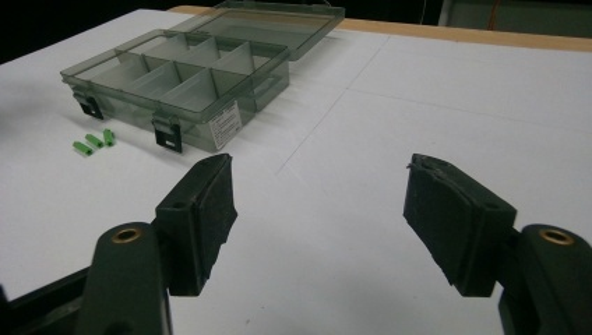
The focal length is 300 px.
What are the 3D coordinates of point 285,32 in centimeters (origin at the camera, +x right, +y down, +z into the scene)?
(-1.4, -19.1, 42.9)

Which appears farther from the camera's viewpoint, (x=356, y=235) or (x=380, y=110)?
(x=380, y=110)

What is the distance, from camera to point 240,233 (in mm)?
191

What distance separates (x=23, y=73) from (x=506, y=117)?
579 mm

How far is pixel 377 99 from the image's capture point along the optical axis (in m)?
0.291

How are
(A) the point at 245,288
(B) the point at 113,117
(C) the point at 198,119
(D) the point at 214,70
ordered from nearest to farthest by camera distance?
(A) the point at 245,288
(C) the point at 198,119
(D) the point at 214,70
(B) the point at 113,117

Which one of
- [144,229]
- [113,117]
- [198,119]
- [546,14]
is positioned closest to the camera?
[144,229]

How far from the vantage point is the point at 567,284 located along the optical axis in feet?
0.173

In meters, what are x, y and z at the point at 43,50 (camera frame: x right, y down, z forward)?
(-0.393, -0.182, 0.471)

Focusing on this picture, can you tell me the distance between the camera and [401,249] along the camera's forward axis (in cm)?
17.4

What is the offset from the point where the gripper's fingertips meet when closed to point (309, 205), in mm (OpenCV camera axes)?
(0, 19, 90)

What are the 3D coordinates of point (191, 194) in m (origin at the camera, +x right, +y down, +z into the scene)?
(-0.026, 0.007, 0.075)

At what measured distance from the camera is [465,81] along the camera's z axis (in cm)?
30.4

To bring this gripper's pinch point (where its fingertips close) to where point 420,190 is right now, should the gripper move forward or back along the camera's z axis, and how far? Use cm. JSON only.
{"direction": "back", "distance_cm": 2.0}

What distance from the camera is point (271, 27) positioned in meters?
0.450

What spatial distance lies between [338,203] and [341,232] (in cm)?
2.3

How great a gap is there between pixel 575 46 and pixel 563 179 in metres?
0.255

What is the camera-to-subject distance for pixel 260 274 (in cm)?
17.0

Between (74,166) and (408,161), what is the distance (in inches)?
10.73

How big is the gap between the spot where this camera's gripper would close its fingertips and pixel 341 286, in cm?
7.7

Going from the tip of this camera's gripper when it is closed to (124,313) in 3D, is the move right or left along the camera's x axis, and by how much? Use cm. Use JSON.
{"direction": "left", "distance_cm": 3.6}

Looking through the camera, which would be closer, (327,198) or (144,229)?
(144,229)

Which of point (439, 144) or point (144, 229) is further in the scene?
point (439, 144)

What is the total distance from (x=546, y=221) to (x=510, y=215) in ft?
0.504

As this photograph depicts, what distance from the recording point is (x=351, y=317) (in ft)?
0.490

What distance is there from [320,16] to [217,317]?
1.338 ft

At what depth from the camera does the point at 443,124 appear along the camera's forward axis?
0.256 meters
